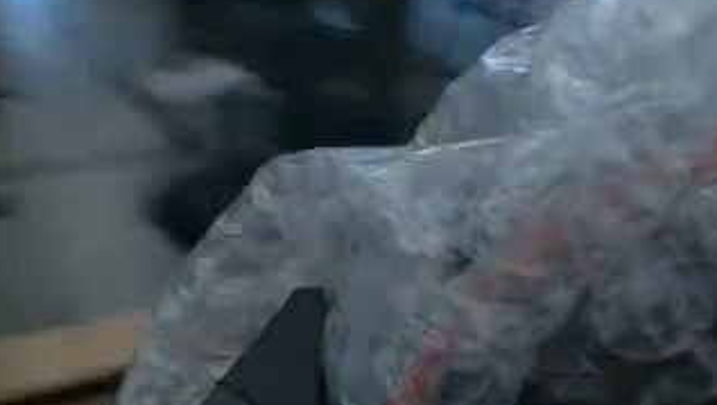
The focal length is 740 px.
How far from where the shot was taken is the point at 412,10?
2.465 metres

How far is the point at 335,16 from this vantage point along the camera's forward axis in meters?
2.428

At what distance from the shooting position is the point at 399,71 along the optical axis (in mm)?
2500

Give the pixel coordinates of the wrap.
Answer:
(460, 356)

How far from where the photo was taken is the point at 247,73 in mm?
2508

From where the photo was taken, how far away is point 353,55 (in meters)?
2.452

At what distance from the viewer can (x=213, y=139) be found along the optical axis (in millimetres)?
2519

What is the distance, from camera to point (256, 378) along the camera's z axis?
74mm
